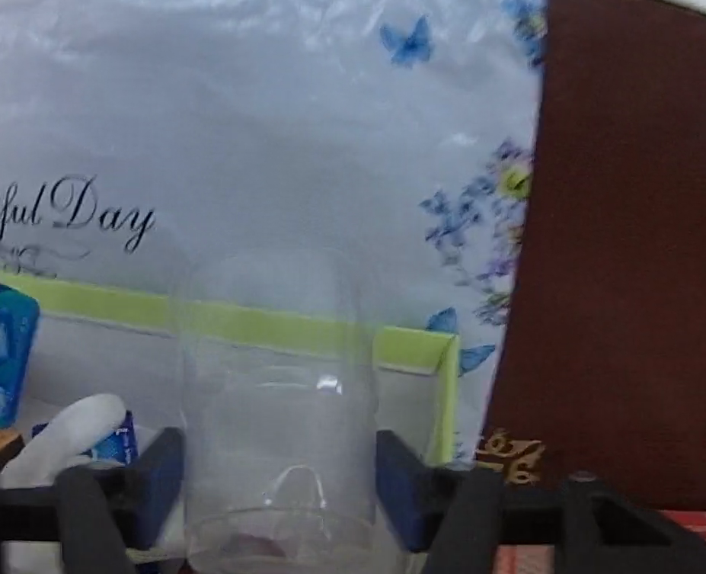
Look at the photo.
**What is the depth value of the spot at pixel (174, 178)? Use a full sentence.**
Along the camera's viewing axis, the spot at pixel (174, 178) is 0.227m out.

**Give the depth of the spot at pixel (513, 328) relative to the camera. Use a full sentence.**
The image puts the spot at pixel (513, 328) at a depth of 0.240m.

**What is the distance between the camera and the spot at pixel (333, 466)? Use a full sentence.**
The distance from the camera to the spot at pixel (333, 466) is 0.123m.

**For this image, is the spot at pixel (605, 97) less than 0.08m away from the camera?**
No

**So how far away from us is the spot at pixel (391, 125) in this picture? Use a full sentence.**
From where the picture was taken, the spot at pixel (391, 125) is about 0.207m away.

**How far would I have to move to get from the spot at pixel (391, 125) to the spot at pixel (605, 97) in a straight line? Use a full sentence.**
The distance of the spot at pixel (391, 125) from the spot at pixel (605, 97) is about 0.085m.

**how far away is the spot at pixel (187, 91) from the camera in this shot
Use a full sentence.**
From the lens, the spot at pixel (187, 91) is about 0.210m away.

